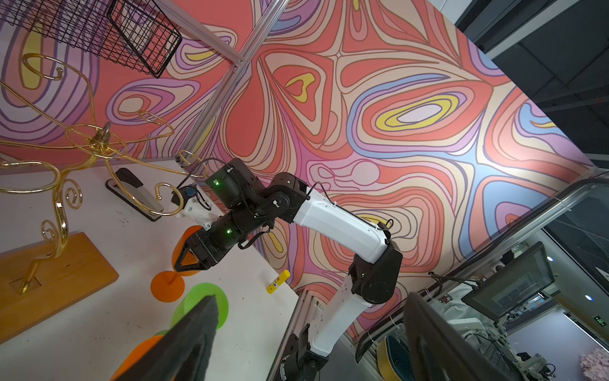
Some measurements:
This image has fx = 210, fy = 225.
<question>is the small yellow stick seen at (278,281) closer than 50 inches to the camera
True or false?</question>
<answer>true</answer>
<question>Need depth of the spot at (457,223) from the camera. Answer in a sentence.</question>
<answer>The distance between the lens and the spot at (457,223) is 27.6 inches.</answer>
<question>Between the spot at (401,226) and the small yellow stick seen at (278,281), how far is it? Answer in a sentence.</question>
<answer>The segment joining the small yellow stick seen at (278,281) and the spot at (401,226) has a length of 18.1 inches.</answer>
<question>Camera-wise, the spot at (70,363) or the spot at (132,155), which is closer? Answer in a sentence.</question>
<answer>Looking at the spot at (70,363) and the spot at (132,155), what sits nearer the lens is the spot at (70,363).</answer>
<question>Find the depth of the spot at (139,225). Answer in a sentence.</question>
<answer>The camera is separated from the spot at (139,225) by 22.4 inches.</answer>
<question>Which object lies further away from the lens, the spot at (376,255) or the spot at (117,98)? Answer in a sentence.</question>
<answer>Of the spot at (376,255) and the spot at (117,98), the one sitting further away is the spot at (117,98).</answer>
